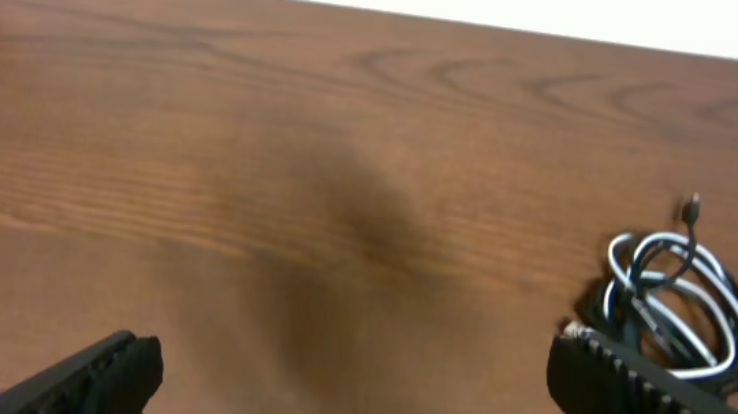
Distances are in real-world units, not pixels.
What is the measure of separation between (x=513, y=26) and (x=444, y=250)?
33.6 cm

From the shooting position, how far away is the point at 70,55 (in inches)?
18.25

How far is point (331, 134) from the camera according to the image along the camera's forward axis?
0.441m

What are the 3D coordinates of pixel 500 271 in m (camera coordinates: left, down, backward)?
(-0.112, 0.054, -0.381)

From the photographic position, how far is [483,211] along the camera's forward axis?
1.347 feet

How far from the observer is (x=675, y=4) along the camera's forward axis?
20.32 inches

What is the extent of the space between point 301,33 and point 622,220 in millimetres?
395

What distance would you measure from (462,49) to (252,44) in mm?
245

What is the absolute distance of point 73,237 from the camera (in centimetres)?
35.8

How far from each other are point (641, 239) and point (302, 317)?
0.294 m

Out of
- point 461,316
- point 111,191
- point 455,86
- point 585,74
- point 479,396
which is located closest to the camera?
point 479,396

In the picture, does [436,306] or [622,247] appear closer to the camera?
[436,306]

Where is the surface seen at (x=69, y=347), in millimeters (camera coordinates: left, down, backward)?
(217, 102, -314)

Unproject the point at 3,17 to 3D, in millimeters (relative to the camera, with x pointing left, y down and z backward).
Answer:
(414, -215, -483)

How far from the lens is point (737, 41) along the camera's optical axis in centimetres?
55.1

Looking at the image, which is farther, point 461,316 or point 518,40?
point 518,40

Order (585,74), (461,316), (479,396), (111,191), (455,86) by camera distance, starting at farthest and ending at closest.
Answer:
(585,74) → (455,86) → (111,191) → (461,316) → (479,396)

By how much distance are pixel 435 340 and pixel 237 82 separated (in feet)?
1.069

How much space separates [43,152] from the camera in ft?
1.303

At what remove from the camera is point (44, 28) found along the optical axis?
1.577ft

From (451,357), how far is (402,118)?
241 millimetres

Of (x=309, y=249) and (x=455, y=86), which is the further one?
(x=455, y=86)

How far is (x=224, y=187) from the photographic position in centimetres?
39.6
